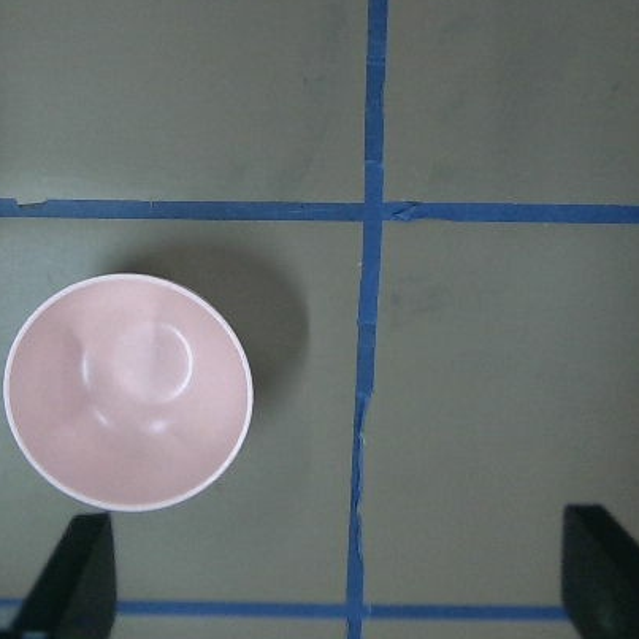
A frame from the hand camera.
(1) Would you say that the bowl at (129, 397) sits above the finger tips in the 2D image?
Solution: Yes.
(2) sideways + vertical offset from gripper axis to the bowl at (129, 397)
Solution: 9.7 cm left, then 4.3 cm down.
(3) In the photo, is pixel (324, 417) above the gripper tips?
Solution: Yes.
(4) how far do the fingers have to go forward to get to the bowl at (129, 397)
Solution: 24.2 cm.
